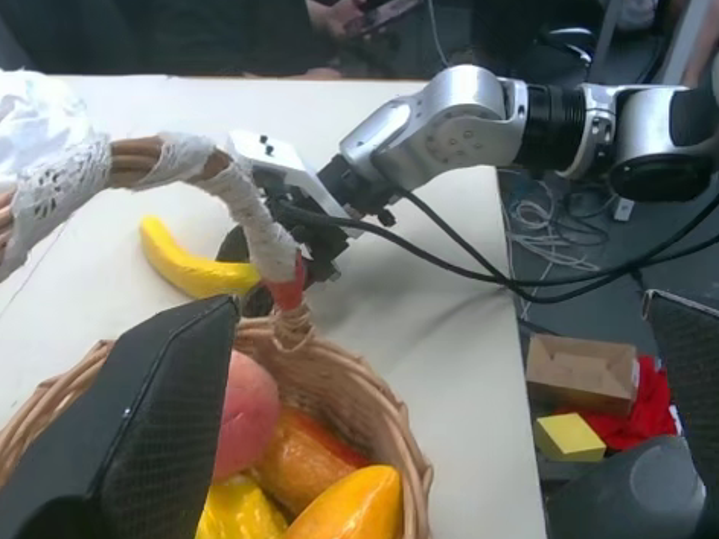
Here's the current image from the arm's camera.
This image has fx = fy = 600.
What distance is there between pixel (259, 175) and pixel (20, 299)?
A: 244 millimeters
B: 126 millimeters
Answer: A: 244 millimeters
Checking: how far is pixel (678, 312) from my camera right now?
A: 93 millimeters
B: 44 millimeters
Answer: A: 93 millimeters
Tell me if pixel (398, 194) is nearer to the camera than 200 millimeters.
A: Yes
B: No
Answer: B: No
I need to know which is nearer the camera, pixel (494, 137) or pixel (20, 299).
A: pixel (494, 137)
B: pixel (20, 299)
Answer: A: pixel (494, 137)
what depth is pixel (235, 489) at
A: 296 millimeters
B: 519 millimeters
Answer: A: 296 millimeters
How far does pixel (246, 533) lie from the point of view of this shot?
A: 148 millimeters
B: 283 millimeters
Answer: B: 283 millimeters
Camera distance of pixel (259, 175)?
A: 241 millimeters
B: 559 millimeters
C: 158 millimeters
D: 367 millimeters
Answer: D: 367 millimeters
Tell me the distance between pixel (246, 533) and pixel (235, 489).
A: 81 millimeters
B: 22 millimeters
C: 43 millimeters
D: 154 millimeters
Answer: B: 22 millimeters
